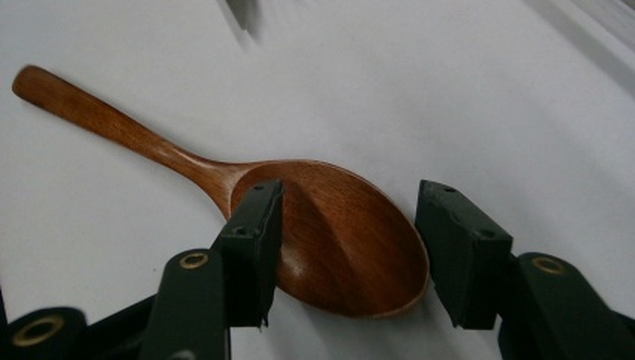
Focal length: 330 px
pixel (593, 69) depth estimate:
12 centimeters
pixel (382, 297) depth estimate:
8 centimeters
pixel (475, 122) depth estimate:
12 centimeters
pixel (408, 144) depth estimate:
12 centimeters
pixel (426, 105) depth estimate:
13 centimeters
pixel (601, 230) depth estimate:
10 centimeters
